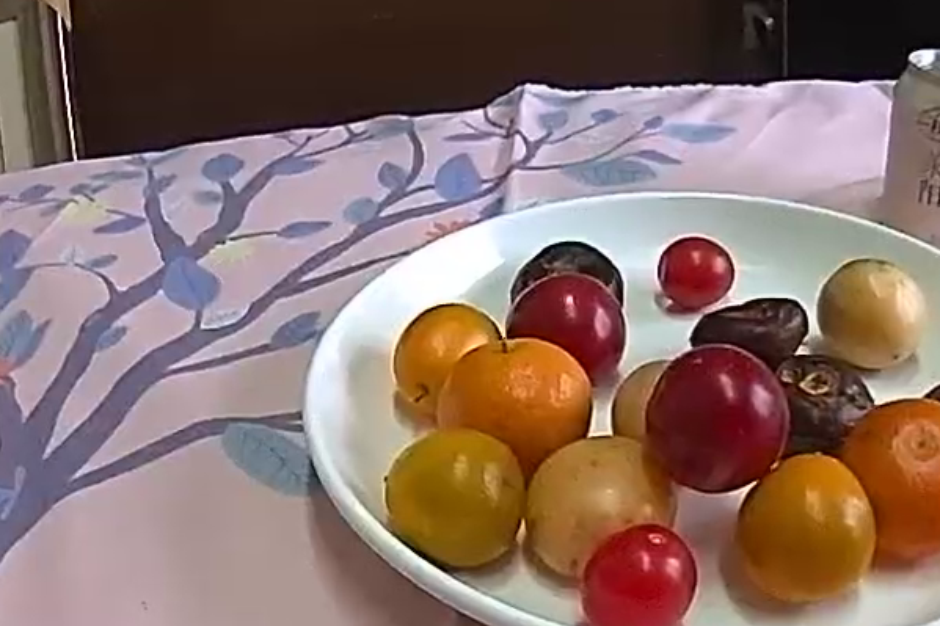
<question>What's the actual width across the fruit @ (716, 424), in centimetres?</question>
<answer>3.8 centimetres</answer>
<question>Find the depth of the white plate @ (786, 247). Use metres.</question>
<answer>0.390 metres</answer>
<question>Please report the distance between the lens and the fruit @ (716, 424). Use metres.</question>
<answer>0.242 metres</answer>
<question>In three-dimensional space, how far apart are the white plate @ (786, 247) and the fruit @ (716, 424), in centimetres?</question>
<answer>17.8 centimetres</answer>
